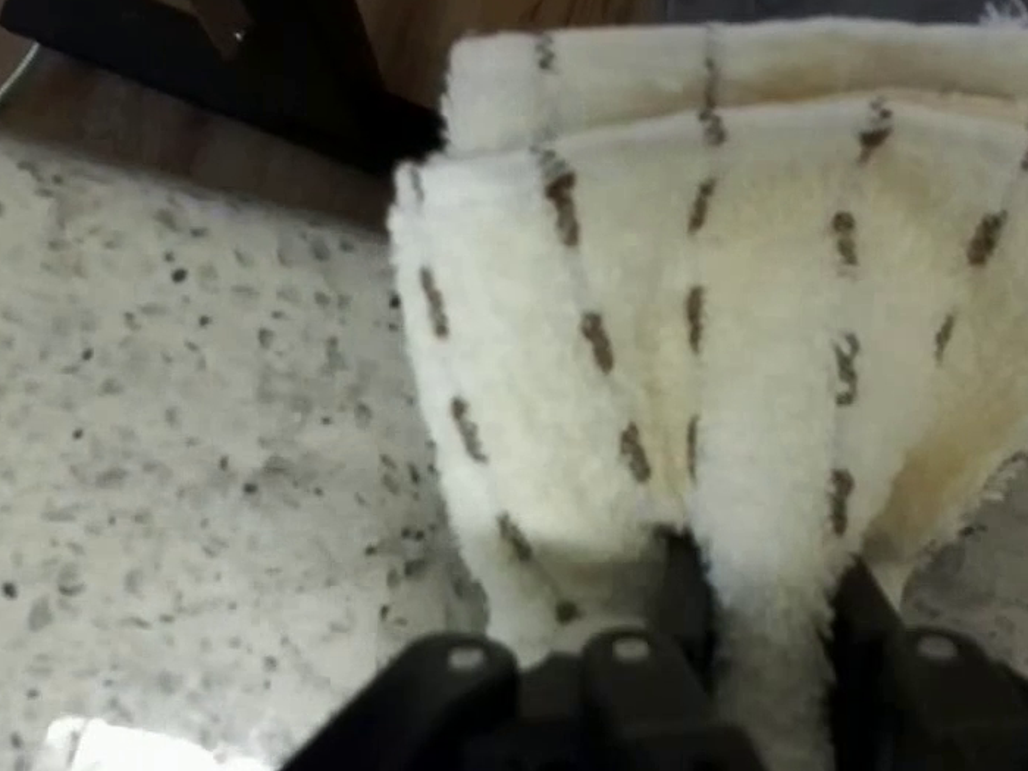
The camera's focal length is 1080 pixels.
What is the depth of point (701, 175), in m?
0.140
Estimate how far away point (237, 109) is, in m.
0.991
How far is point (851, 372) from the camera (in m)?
0.141
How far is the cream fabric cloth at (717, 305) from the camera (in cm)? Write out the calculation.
Physical size ≈ 9.1 cm
Endpoints: (433, 155), (1014, 463)
Size in the image = √((1014 − 433)² + (463 − 155)²) = 658 px
Depth = focal length × physical size ÷ size in the image = 1080 × 9.1 ÷ 658 = 14.9 cm
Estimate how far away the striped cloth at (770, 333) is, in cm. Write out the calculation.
Physical size ≈ 9.1 cm
Endpoints: (432, 154), (1016, 464)
Size in the image = √((1016 − 432)² + (464 − 154)²) = 661 px
Depth = focal length × physical size ÷ size in the image = 1080 × 9.1 ÷ 661 = 14.9 cm
